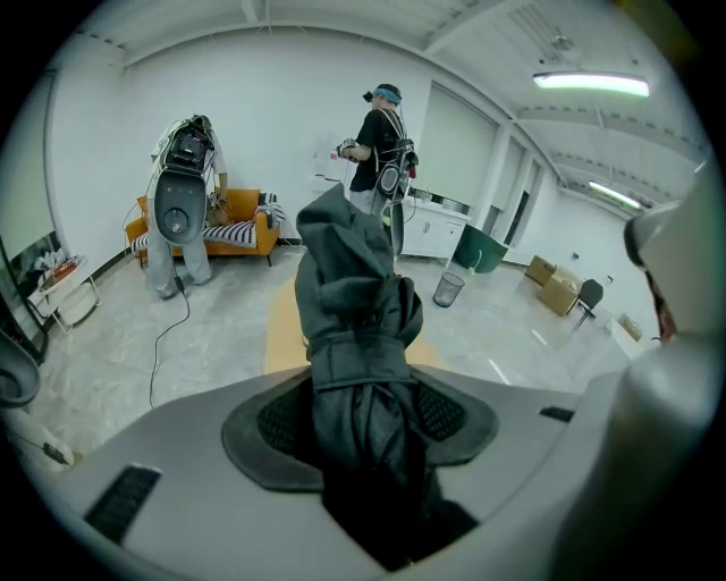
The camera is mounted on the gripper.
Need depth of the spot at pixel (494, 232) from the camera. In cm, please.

Roughly 311.4 cm

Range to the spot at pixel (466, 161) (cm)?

Roughly 204.8 cm

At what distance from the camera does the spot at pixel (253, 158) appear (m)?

Roughly 1.356 m

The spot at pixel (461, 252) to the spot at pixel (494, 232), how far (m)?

Roughly 1.648 m

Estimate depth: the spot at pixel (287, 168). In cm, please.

Roughly 153.2 cm

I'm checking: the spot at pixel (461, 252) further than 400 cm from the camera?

No

